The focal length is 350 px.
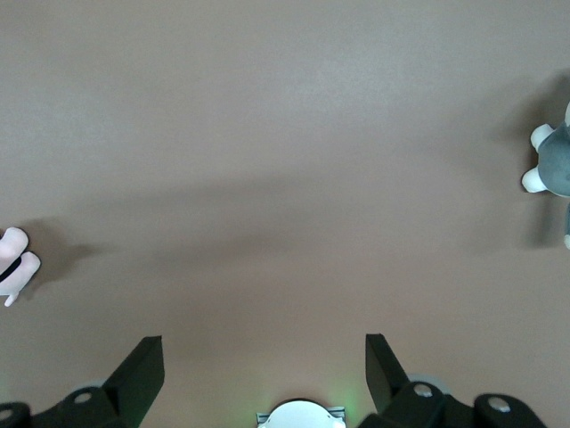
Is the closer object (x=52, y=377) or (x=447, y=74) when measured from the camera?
(x=447, y=74)

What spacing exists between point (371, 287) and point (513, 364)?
0.334 meters

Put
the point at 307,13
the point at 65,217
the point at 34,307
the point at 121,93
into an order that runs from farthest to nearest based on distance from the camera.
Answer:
the point at 34,307
the point at 65,217
the point at 121,93
the point at 307,13

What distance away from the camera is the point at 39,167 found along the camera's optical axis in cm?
60.9

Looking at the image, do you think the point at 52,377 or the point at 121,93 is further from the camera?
the point at 52,377

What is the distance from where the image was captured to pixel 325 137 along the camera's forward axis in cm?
58.3

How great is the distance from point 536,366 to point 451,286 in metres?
0.251

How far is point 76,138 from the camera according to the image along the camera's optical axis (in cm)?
59.5

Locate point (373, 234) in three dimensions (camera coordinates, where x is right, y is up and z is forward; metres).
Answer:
(0.156, -0.034, 0.622)

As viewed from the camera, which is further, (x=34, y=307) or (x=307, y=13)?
(x=34, y=307)

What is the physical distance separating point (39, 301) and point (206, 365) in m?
0.353

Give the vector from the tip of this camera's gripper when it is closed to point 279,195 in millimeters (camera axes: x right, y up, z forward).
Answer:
(-3, 94, 446)

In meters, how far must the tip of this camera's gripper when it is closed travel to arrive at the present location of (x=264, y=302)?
0.511

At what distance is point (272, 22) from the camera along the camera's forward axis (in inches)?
21.26

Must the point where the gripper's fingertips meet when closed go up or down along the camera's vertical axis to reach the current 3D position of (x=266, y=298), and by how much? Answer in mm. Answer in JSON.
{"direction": "down", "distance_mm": 99}

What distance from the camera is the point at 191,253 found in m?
0.641

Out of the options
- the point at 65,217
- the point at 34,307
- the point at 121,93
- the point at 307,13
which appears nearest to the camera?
the point at 307,13

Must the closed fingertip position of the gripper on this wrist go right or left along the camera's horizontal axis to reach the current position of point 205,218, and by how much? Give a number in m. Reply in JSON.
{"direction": "left", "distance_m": 0.137}

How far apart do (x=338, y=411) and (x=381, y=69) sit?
67.0 cm

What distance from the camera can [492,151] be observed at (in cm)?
57.9

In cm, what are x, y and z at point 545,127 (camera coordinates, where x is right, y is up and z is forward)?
(42.1, 14.2, 55.6)

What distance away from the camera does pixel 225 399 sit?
28.47 inches

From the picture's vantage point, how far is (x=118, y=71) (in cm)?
56.6

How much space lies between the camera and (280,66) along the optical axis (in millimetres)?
556

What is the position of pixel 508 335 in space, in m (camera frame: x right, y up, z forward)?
(0.432, -0.234, 0.664)

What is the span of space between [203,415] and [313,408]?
23.8 cm

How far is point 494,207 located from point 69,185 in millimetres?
760
